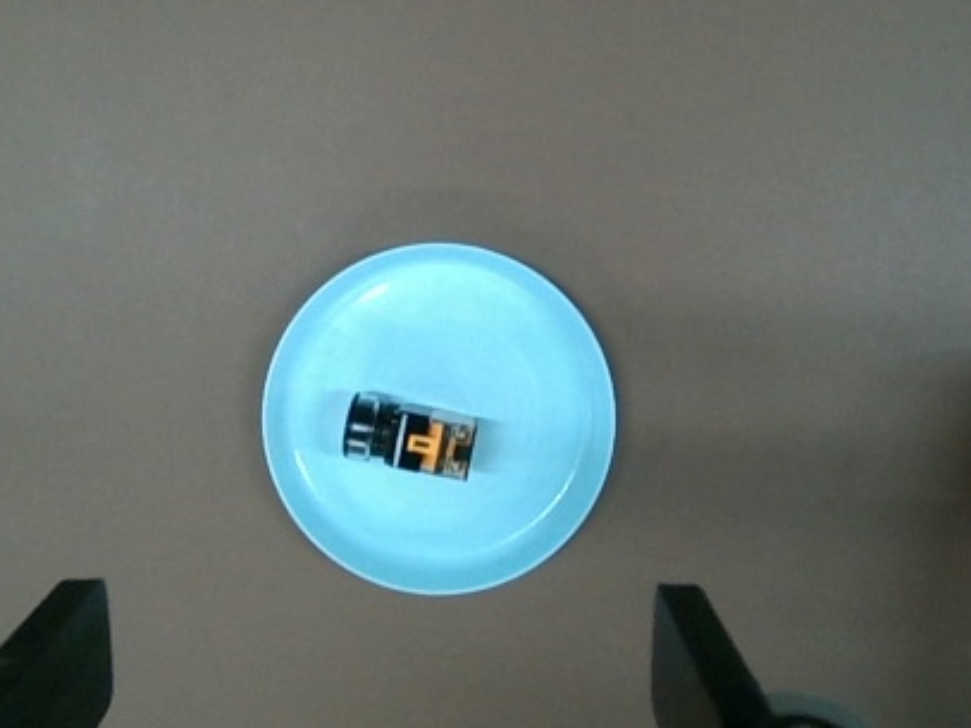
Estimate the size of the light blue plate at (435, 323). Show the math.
Real span ≈ 18.6 cm
Opposite edges: (263, 418), (614, 418)
Apparent span = 614 - 263 = 351 px
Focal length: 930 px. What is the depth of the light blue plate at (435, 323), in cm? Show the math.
Distance from the camera = focal length * real span / apparent span = 930 * 18.6 / 351 = 49.3 cm
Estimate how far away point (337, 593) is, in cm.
50.9
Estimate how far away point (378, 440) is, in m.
0.475
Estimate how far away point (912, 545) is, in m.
0.502
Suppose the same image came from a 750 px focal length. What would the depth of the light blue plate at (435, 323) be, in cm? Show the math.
Distance from the camera = focal length * real span / apparent span = 750 * 18.6 / 351 = 39.7 cm
